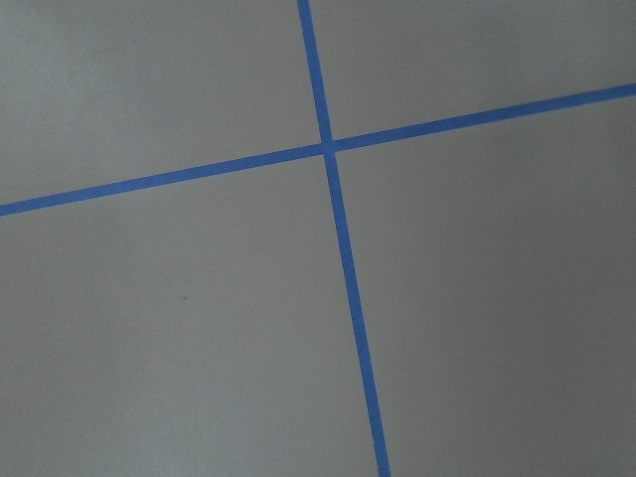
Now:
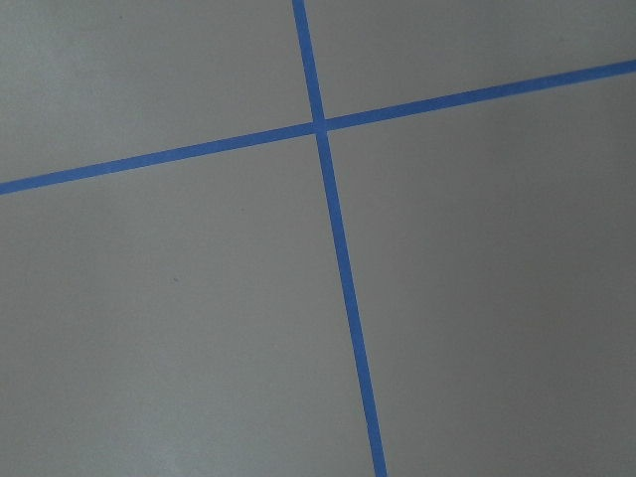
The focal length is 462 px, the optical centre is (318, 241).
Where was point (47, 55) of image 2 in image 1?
[61, 77]
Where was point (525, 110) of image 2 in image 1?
[531, 132]
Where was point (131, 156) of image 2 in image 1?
[142, 176]
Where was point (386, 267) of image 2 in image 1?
[393, 287]
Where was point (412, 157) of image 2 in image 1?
[419, 178]
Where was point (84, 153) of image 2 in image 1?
[97, 173]
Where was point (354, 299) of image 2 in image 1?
[361, 318]
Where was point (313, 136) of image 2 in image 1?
[321, 157]
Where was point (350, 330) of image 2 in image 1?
[357, 349]
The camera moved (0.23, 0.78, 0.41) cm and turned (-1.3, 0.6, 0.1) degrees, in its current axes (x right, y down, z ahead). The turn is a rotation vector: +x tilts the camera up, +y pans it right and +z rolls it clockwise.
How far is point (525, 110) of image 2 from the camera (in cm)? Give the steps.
Match in image 1: (531, 132)
Lens distortion: small
Without the rotation = (531, 132) rotated by (1.3, -0.6, -0.1) degrees = (526, 121)
Shift in y = 121 - 110 = 11 px
Pixels from centre = 121 - 241 = -120 px
Depth = (focal length · move down - pixels from centre · move ahead) / shift = (462 · 0.78 - (-120) · 0.41) / 11 = (360.36 - (-49.2)) / 11 = 409.56 / 11 = 37.2 cm
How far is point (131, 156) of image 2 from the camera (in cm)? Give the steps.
Match in image 1: (142, 176)
Lens distortion: small
Without the rotation = (142, 176) rotated by (1.3, -0.6, -0.1) degrees = (136, 165)
Shift in y = 165 - 156 = 9 px, too small to triangulate
Estimated depth ≈ 40.1 cm
